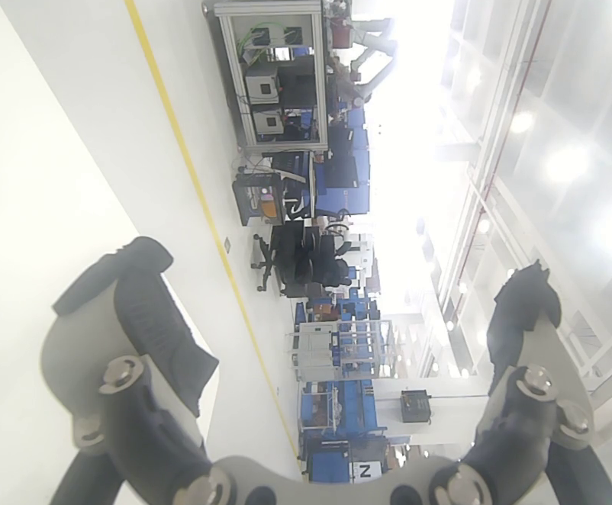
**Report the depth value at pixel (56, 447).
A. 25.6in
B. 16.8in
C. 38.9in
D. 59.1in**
B. 16.8in

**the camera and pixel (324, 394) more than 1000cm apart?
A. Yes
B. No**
B. No

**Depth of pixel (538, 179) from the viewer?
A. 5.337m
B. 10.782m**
A. 5.337m

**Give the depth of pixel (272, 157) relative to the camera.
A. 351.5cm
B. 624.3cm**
A. 351.5cm

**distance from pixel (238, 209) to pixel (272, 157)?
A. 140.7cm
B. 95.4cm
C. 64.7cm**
C. 64.7cm

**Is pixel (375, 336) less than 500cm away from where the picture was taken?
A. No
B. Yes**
A. No

